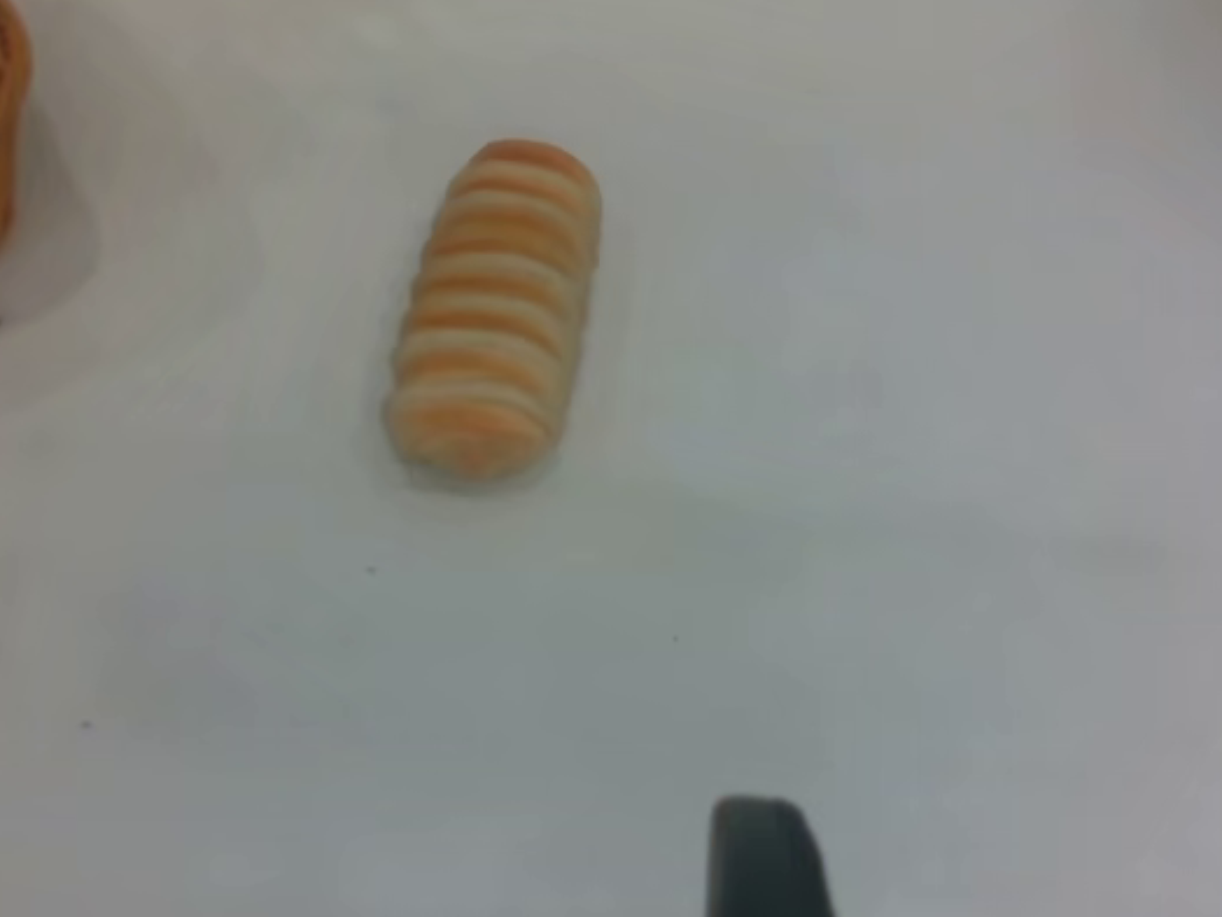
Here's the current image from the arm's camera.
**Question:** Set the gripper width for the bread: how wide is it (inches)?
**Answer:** Looks like 2.5 inches.

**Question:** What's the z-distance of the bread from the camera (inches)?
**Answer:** Somewhere near 19.3 inches.

